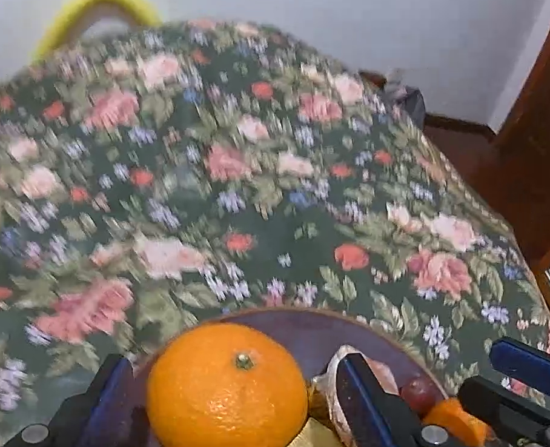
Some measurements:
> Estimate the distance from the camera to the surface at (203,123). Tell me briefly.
Approximately 38 centimeters.
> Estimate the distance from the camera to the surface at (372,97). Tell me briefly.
Approximately 51 centimeters.
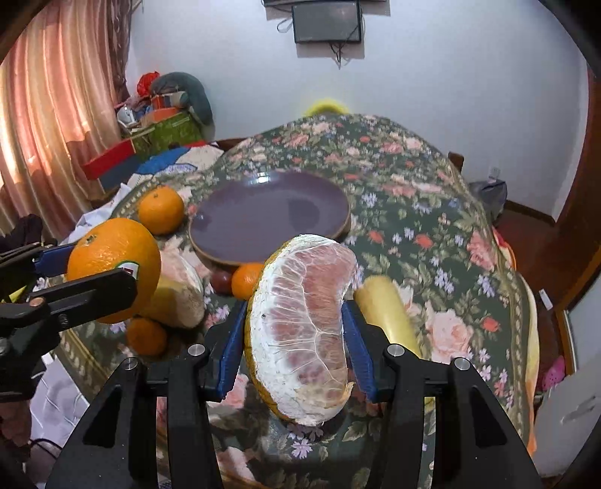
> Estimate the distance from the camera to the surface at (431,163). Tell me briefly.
Approximately 45 centimeters.
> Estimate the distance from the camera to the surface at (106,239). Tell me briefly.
Approximately 8 centimeters.
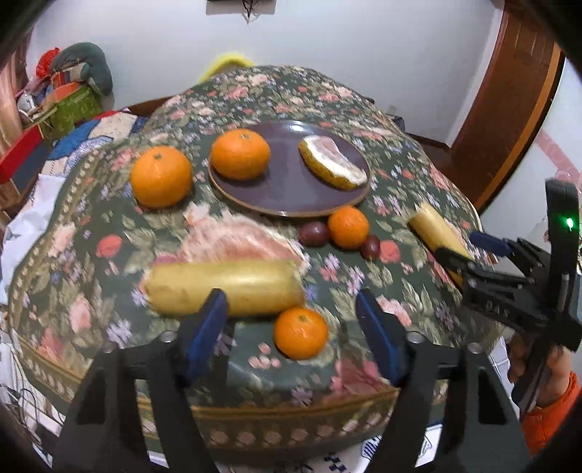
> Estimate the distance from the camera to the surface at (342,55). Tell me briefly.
Approximately 112 centimeters.
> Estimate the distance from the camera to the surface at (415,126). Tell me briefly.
Approximately 166 centimeters.
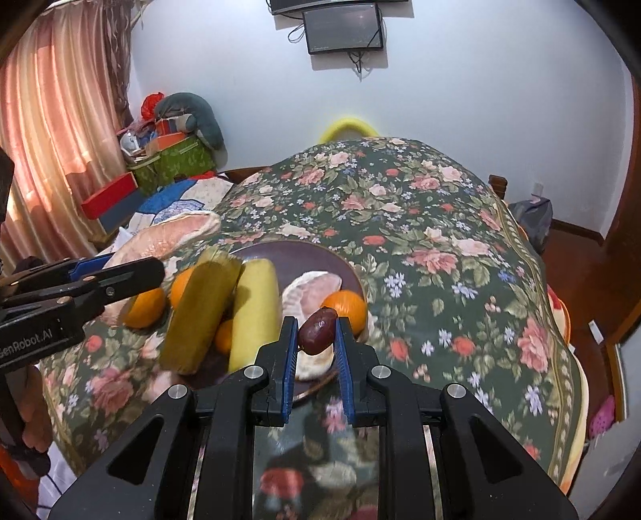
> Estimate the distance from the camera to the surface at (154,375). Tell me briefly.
Approximately 18 centimeters.
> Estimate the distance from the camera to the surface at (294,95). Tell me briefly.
Approximately 119 centimeters.
